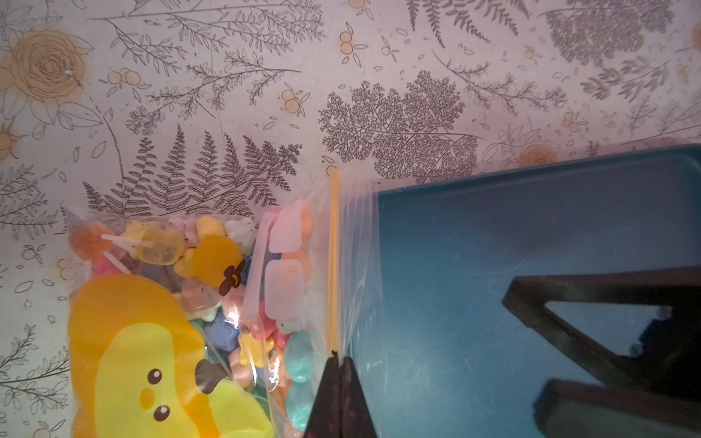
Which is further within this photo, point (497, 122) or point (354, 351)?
point (497, 122)

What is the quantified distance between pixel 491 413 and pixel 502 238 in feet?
0.41

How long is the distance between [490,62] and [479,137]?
0.197 feet

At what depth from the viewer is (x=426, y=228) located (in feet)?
0.60

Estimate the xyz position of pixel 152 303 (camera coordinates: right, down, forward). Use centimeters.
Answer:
(-9.1, 3.4, 11.8)

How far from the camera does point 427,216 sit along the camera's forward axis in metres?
0.19

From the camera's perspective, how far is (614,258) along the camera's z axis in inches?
8.19

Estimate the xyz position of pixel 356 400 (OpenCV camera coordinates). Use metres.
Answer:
(0.004, 0.047, 0.071)

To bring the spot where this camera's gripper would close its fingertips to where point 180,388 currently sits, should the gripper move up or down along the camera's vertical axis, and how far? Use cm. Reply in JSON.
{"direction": "down", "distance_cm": 2.2}

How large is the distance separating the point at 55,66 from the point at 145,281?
0.15 meters

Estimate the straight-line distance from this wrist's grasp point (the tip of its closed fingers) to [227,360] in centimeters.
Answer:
6.3

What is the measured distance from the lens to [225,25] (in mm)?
171

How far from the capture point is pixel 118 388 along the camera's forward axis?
0.11m

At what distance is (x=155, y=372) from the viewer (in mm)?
116

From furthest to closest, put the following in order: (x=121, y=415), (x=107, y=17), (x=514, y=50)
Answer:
(x=514, y=50) > (x=107, y=17) > (x=121, y=415)

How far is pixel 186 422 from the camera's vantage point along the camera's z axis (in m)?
0.12

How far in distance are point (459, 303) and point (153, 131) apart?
242 millimetres

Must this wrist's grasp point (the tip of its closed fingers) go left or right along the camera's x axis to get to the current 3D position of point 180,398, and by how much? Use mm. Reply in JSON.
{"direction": "left", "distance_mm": 77}

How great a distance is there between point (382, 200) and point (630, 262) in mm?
224

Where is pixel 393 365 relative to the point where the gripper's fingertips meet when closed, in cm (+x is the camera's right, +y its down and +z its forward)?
(3.7, 4.3, 8.1)

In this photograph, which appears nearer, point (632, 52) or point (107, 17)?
point (107, 17)

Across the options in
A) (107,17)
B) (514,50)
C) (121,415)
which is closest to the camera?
(121,415)

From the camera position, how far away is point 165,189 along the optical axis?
162 mm

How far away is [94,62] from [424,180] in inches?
9.24

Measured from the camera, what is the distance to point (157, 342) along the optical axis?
11.7cm

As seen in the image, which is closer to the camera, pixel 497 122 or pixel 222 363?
pixel 222 363

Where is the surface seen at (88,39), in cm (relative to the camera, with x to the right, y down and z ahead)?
(-16.2, -11.3, 15.7)
